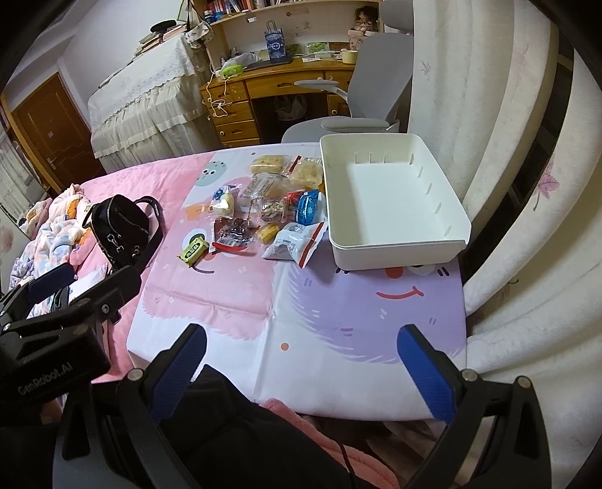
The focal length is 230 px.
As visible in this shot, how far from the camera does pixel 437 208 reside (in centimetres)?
41.5

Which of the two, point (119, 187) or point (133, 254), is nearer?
point (133, 254)

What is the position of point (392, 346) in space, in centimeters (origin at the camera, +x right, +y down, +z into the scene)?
(14.1, 13.5, 31.9)

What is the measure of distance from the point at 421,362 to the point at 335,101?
1433mm

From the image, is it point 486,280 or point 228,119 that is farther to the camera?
point 228,119

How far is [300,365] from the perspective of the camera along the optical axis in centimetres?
32.7

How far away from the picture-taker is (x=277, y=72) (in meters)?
1.00

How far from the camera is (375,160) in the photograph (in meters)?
0.52

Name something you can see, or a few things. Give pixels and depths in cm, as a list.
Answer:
- white-and-red packet (292, 243): 37.2 cm

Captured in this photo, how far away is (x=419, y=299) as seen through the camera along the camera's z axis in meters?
0.35

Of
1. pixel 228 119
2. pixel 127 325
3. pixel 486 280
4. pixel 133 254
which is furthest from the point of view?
pixel 228 119

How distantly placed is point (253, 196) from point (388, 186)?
0.30 m

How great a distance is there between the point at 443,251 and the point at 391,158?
0.31 meters

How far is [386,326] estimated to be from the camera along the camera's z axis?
336 mm

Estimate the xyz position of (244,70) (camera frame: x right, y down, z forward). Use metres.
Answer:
(-0.383, -1.255, 1.110)

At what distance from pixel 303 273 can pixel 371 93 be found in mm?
853

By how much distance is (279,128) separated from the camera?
167.9 centimetres

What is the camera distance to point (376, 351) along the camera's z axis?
12.57 inches
